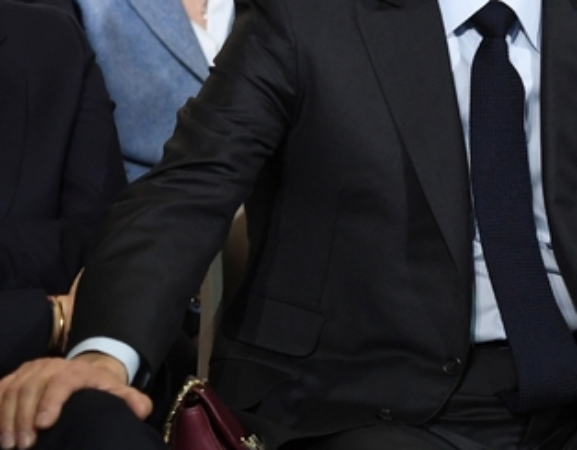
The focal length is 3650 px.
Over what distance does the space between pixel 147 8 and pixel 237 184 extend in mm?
2124

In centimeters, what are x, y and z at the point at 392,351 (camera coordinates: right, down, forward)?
(14, 17, 486)

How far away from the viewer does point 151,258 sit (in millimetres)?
4570

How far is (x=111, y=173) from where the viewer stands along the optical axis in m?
5.26

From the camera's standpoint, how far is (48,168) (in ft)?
16.8

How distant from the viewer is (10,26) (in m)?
5.36

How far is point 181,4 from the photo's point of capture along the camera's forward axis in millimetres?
6919

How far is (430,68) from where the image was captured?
490 cm

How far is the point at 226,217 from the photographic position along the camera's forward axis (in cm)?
476

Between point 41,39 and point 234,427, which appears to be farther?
point 41,39

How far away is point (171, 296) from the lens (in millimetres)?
4556

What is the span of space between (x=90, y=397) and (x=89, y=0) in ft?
9.02

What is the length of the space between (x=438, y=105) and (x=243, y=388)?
1.52 feet

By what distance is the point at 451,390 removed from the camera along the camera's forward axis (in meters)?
4.80

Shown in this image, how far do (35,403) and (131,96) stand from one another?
2.48 metres

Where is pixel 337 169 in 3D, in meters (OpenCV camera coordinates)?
(0.06, -0.07, 4.87)

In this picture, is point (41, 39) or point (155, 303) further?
point (41, 39)

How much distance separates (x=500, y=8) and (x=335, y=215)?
38cm

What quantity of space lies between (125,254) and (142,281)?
0.07 m

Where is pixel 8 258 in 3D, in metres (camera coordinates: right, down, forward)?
(-0.37, 0.04, 4.85)
